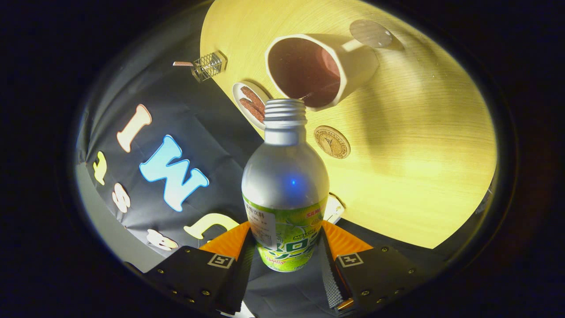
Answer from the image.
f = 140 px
How much farther the round brown coaster at (332, 141) is than the white cup at (353, 66) from the camera: 231 millimetres.
The distance of the silver bottle at (285, 176) from the white cup at (353, 66) is about 122 millimetres.
Between the silver bottle at (285, 176) and the spot at pixel (261, 108), the object deeper in the scene is the spot at pixel (261, 108).
The spot at pixel (377, 90) is at a depth of 152 millimetres.
In this image, the depth of the spot at pixel (233, 225) is roughly 685 millimetres.
From the look of it, the spot at pixel (359, 236) is 748 millimetres from the camera.
Seen from the camera, the spot at pixel (215, 161) lies at a depth of 647 millimetres.
A straight line from the spot at pixel (311, 220) to the round brown coaster at (332, 141) would be 262 millimetres long.
